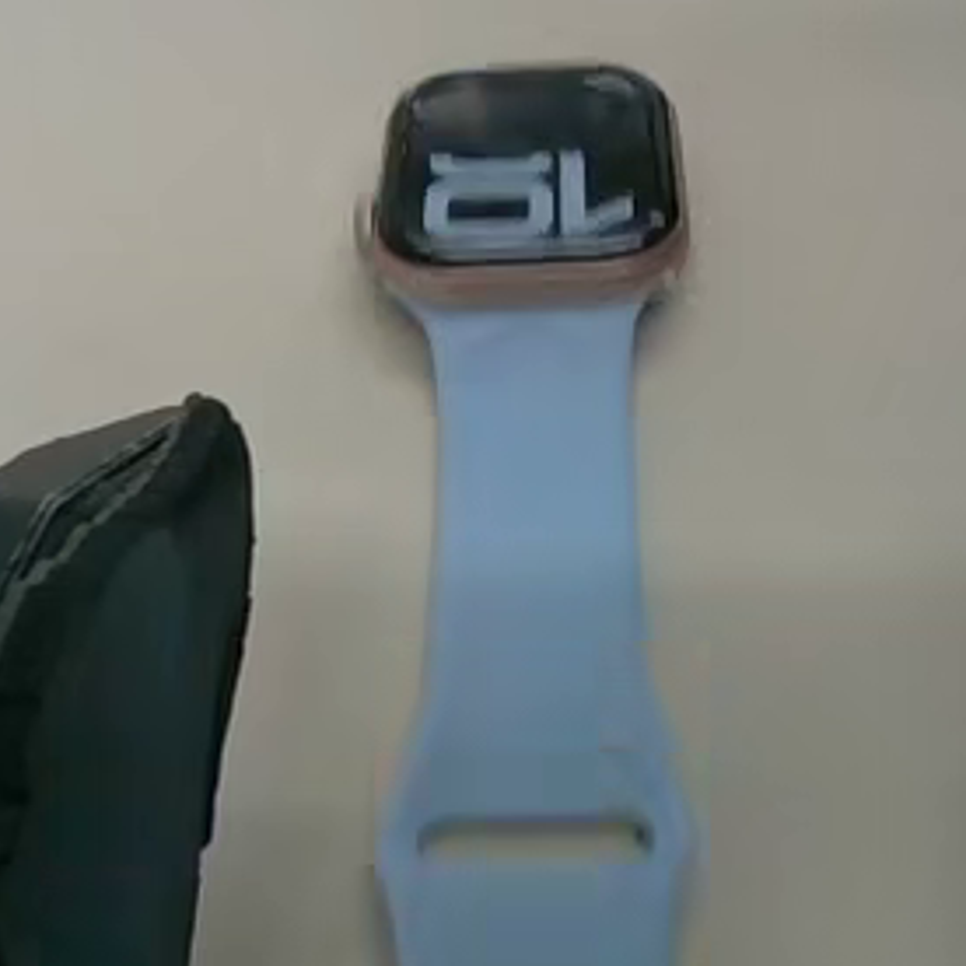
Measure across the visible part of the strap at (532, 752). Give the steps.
Physical size ≈ 2.2 cm
Edge pixels: (411, 752), (670, 752)
Apparent size = 670 − 411 = 259 px
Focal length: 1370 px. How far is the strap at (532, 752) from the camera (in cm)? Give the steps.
Depth = focal length × physical size / apparent size = 1370 × 2.2 / 259 = 11.6 cm
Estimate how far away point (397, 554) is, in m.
0.132
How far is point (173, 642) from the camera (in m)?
0.076
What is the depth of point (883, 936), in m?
0.105
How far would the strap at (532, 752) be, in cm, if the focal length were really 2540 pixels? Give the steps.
Depth = focal length × physical size / apparent size = 2540 × 2.2 / 259 = 21.6 cm
